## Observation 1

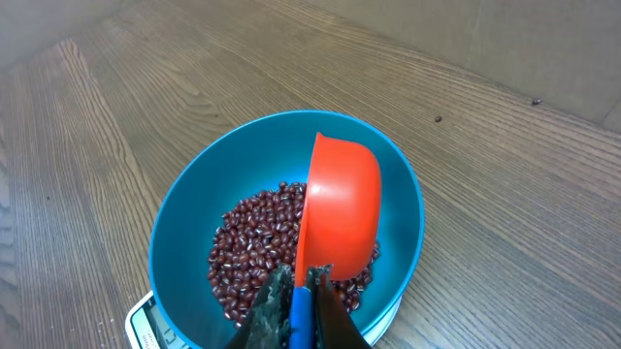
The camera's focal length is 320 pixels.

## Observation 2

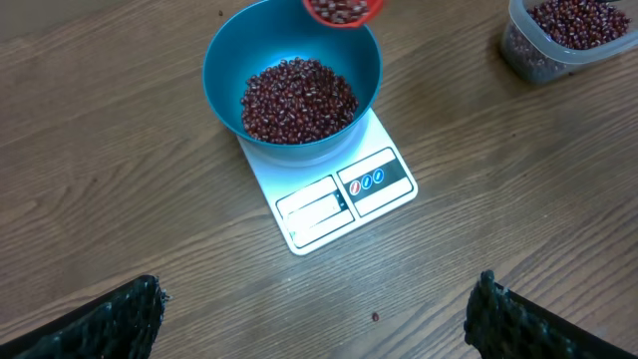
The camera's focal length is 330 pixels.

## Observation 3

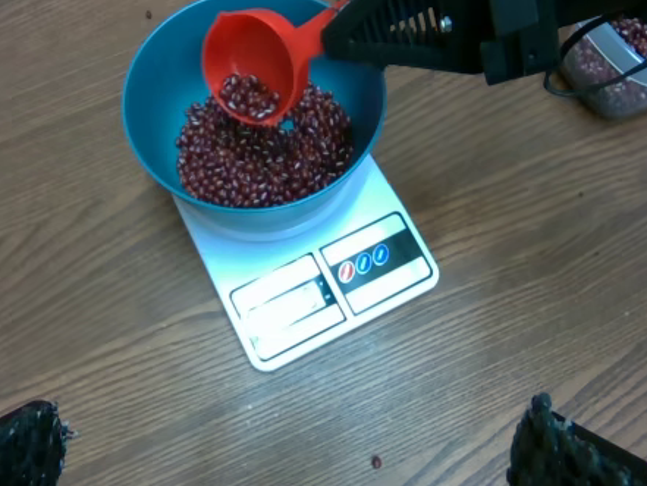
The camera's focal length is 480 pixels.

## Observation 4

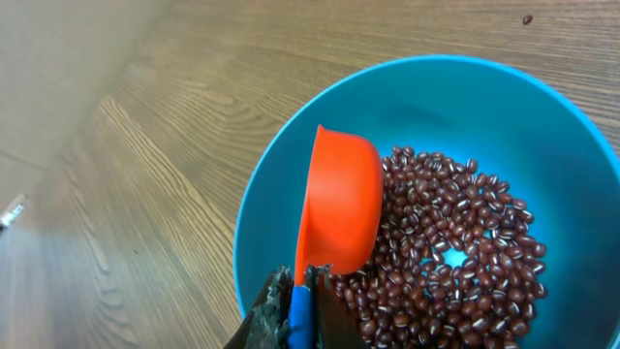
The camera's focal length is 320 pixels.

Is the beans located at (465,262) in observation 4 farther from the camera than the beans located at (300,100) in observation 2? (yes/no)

no

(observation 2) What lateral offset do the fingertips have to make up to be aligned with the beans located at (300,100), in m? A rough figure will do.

0.02 left

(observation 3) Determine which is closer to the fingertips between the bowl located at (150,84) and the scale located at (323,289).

scale

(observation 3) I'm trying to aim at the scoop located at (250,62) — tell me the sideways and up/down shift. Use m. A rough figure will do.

0.03 left, then 0.05 up

